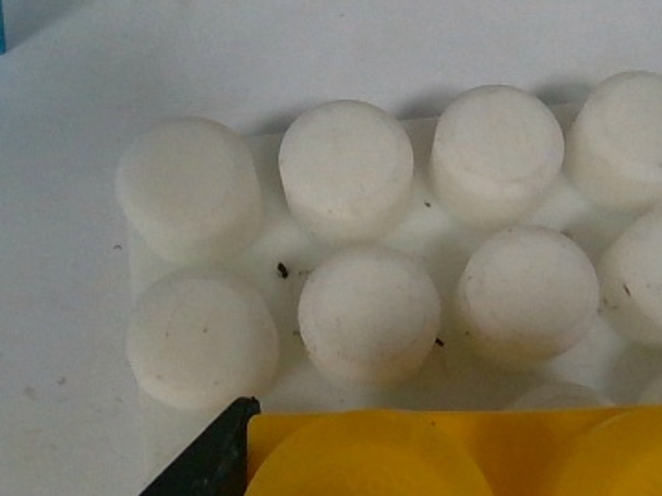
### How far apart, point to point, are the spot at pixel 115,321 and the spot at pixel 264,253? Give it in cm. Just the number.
3.5

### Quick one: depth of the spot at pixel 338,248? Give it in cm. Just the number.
15.5

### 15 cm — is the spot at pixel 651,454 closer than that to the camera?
yes

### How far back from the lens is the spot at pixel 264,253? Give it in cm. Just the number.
15.6

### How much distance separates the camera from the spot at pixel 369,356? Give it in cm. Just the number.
13.2

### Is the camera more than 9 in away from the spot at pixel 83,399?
no

